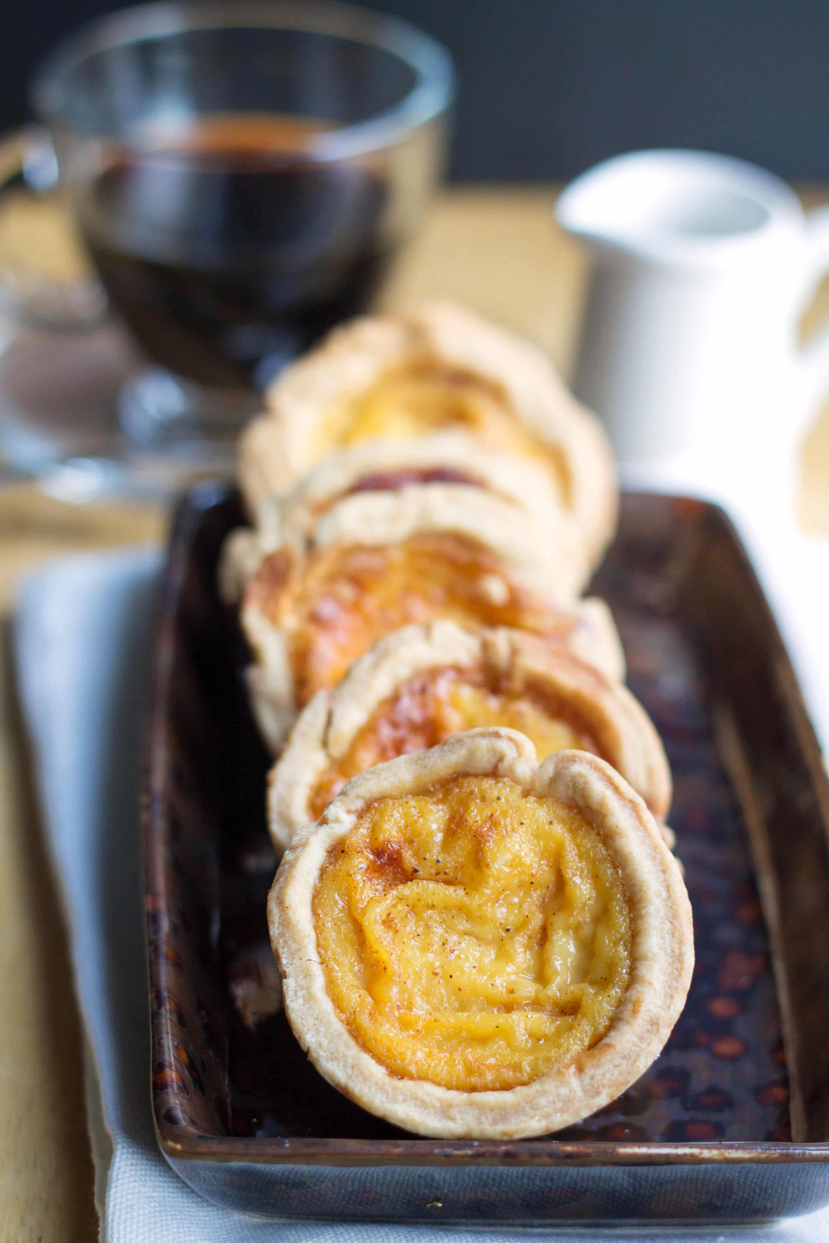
Is the tart pastry crust at pixel (645,952) in front of the dark coffee liquid at pixel (236,245), as seen from the camera? Reply YES or NO.

YES

Is point (258,618) in front of the custard tart at pixel (484,937), as seen from the camera? Reply YES or NO.

NO

Is point (416,594) in front of the golden custard filling at pixel (472,935), as seen from the camera? Reply YES or NO.

NO

